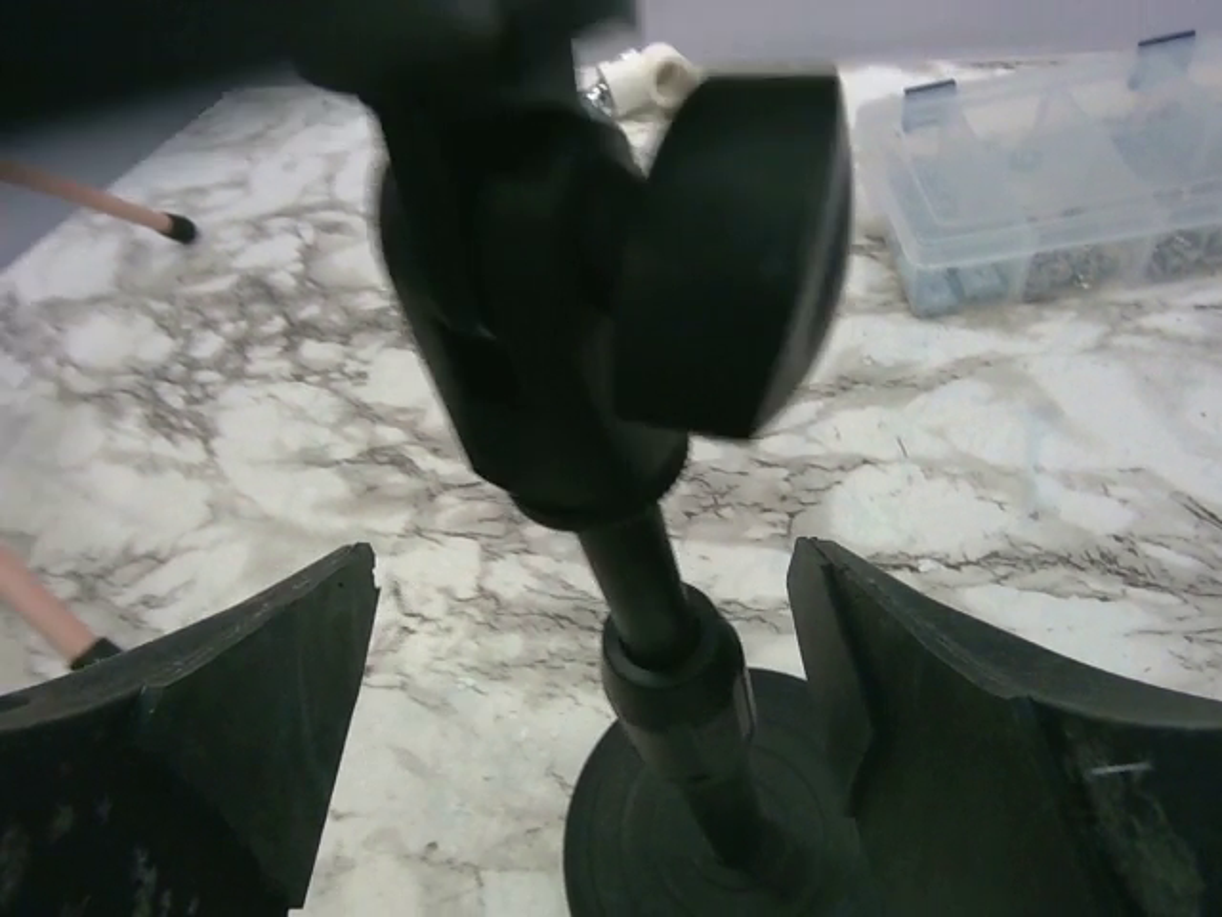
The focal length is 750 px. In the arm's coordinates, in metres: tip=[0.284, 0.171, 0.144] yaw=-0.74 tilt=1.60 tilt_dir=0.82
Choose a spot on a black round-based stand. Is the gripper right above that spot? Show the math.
Black round-based stand: at (638, 858)
Where the gripper would land: (686, 787)
Offset right in the picture ≈ -0.015 m
Offset up in the picture ≈ -0.023 m
Picture right, in the arm's axes = (cos(yaw), sin(yaw)) = (cos(-0.74), sin(-0.74)) = (0.738, -0.674)
Picture up, in the arm's axes = (-sin(yaw), cos(yaw)) = (0.674, 0.738)
Move = offset right × picture right + offset up × picture up = -0.015 × (0.738, -0.674) + (-0.023) × (0.674, 0.738) = (-0.027, -0.007) m
Target = tip + move = (0.284, 0.171) + (-0.027, -0.007) = (0.257, 0.164) m
Length of the move = √((-0.027)² + (-0.007)²) = 0.028 m
Lined up (within 0.02 m)? 0.028 ≥ 0.02, so no
